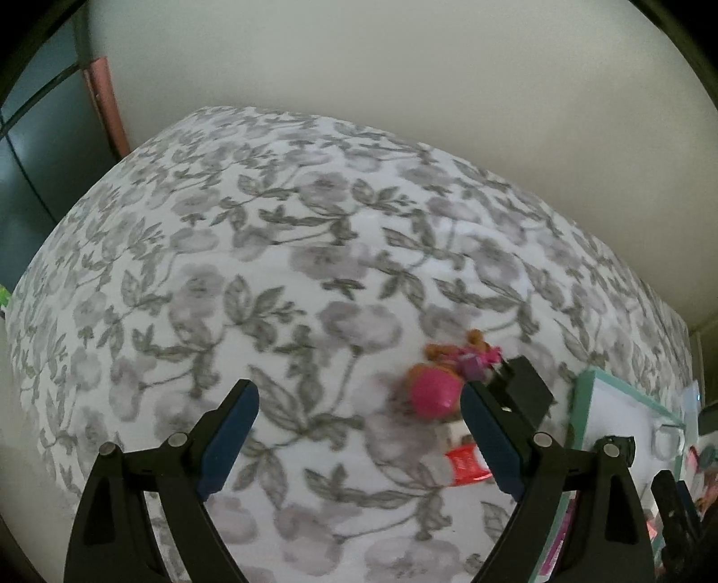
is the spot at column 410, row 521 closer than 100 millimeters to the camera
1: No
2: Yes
1
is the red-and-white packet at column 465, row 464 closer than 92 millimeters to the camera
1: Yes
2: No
2
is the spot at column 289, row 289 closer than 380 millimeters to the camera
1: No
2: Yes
2
